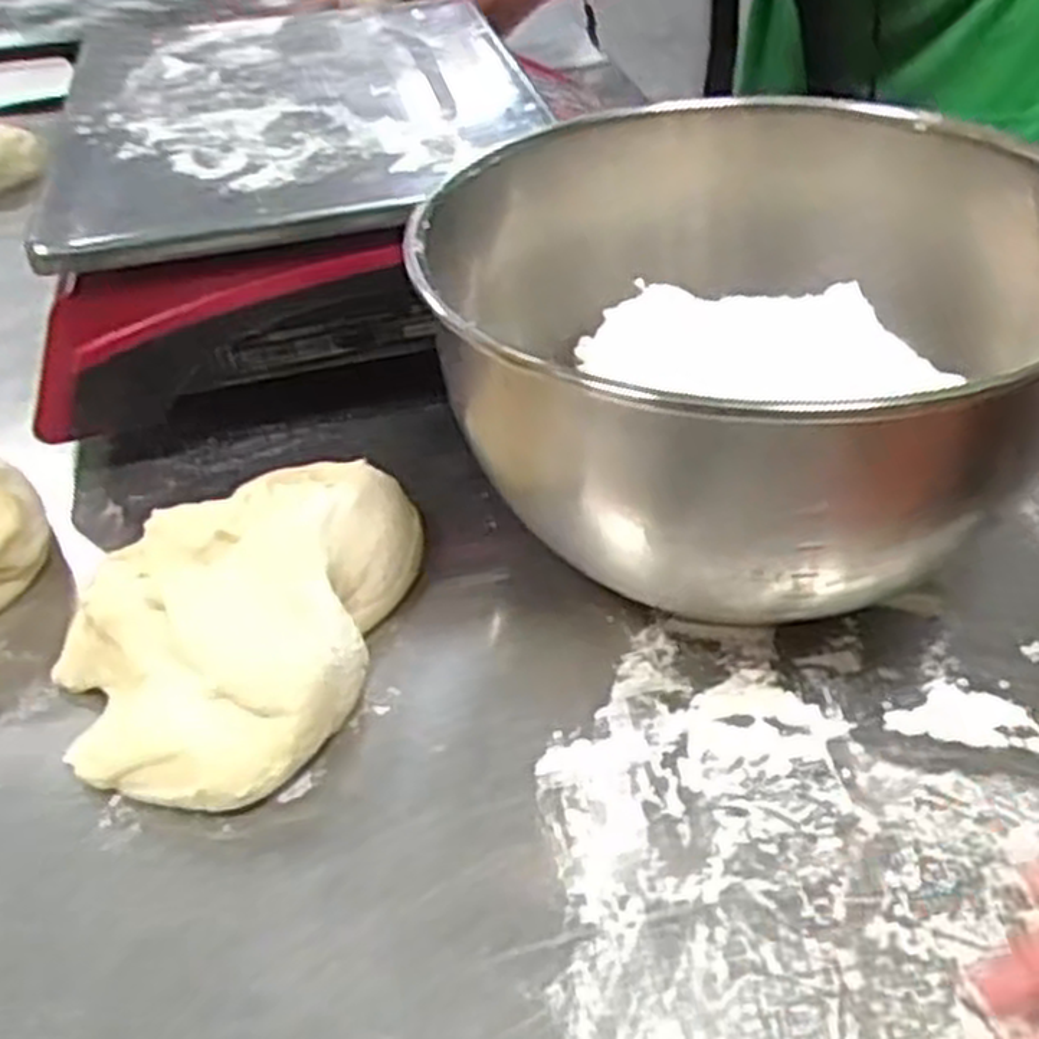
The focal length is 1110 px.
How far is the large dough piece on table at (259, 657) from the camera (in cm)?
38.4
